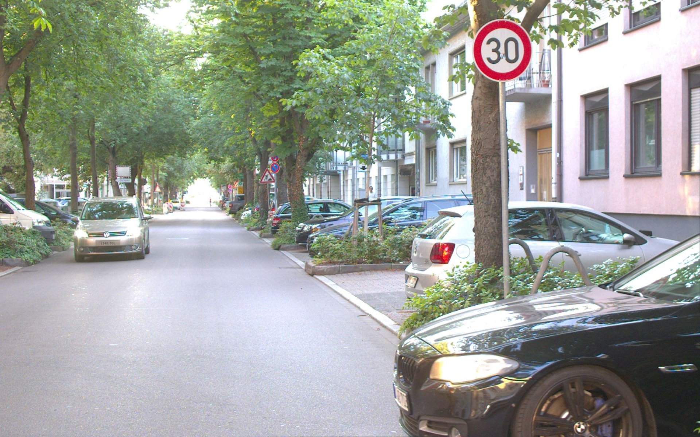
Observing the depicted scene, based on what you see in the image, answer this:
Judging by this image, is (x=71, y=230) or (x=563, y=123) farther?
(x=71, y=230)

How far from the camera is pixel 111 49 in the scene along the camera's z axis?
116 feet

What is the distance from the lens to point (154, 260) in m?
30.6

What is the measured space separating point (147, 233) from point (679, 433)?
2645cm

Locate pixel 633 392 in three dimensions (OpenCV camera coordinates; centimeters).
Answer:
(151, 94, 661)

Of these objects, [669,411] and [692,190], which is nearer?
[669,411]

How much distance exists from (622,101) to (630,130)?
792mm

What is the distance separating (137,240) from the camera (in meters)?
31.8

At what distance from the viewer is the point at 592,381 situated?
6.47 m

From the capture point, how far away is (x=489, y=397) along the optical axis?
21.1 feet

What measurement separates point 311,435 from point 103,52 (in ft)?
99.6

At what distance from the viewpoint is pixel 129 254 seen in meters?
34.4

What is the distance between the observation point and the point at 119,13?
35.0 metres

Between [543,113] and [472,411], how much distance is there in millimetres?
28399

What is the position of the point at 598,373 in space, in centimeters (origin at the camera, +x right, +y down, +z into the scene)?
(130, 82, 647)

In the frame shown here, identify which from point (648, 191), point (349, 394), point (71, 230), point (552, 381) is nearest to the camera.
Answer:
point (552, 381)

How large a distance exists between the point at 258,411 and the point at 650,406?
333cm

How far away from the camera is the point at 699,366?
646 cm

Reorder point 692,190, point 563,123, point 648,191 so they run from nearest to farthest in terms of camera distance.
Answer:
point 692,190, point 648,191, point 563,123

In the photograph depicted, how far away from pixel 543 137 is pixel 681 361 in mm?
28695

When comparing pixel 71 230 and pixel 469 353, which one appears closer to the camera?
pixel 469 353

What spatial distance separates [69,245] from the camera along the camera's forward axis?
125 feet

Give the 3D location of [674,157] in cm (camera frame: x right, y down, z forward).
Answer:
(631, -109, 2410)
